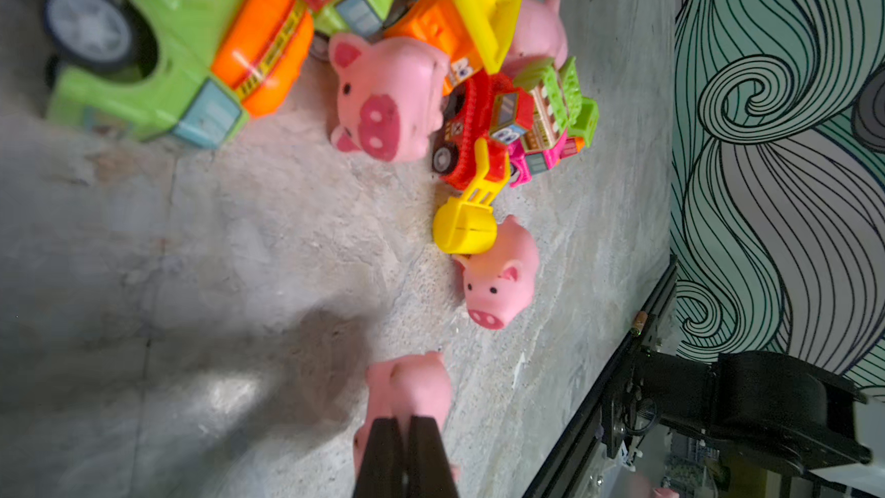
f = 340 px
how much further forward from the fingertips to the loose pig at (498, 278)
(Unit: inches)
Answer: About 2.3 inches.
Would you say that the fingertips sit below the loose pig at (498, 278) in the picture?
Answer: Yes.
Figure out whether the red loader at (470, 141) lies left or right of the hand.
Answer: Right.
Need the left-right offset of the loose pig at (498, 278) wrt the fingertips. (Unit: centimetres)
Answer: Right 4.0 centimetres.
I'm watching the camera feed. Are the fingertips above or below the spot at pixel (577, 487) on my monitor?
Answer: Above.
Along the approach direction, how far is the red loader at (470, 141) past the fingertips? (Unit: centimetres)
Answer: About 7.6 centimetres.
